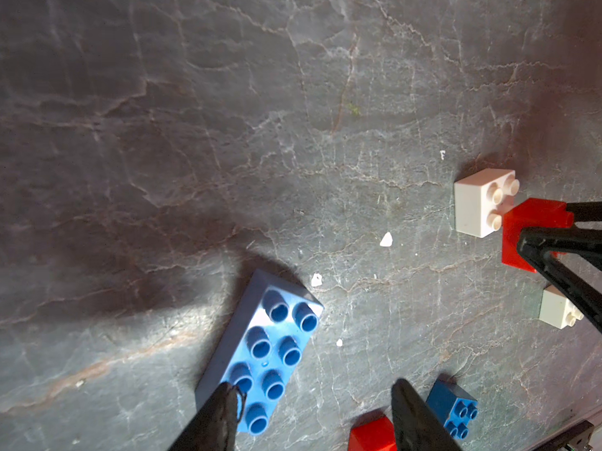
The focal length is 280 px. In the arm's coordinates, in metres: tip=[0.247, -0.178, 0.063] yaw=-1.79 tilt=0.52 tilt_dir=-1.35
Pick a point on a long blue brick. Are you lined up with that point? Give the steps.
Long blue brick: at (266, 346)
Going straight down, the gripper lands at: (279, 340)
Error right in the image ≈ -0.006 m
Error up in the image ≈ 0.001 m
Image right, in the arm's axes = (cos(yaw), sin(yaw)) = (cos(-1.79), sin(-1.79)) = (-0.217, -0.976)
Image up, in the arm's axes = (-sin(yaw), cos(yaw)) = (0.976, -0.217)
Move = error right × image right + error up × image up = -0.006 × (-0.217, -0.976) + 0.001 × (0.976, -0.217) = (0.002, 0.006) m
New position = tip + move = (0.247, -0.178) + (0.002, 0.006) = (0.249, -0.172) m
Length of the move = √(0.002² + 0.006²) = 0.006 m
Lined up (within 0.02 m)? 0.006 < 0.02, so yes
